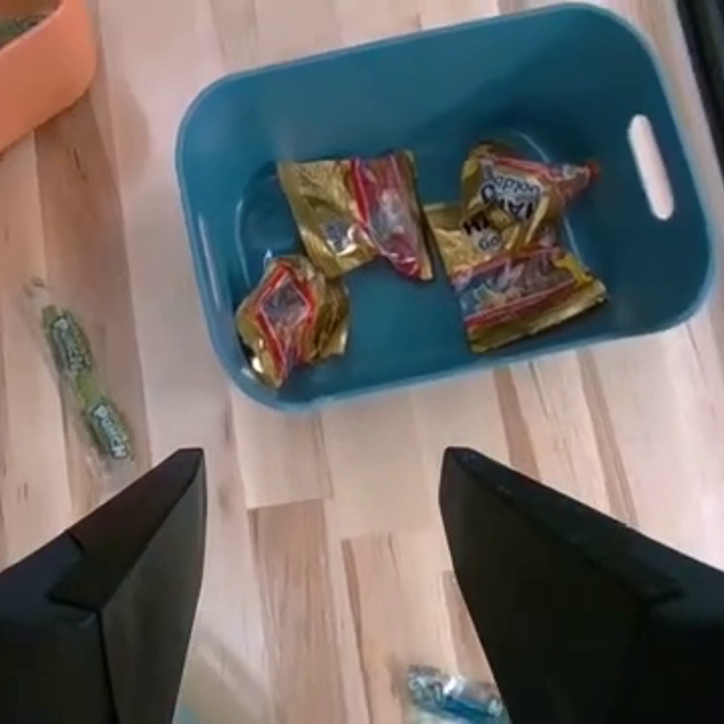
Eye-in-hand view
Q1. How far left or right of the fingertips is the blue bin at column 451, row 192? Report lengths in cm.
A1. Right by 8.3 centimetres.

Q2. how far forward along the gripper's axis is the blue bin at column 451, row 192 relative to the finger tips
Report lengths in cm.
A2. 25.8 centimetres.

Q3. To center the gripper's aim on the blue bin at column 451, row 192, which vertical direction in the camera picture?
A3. Up.

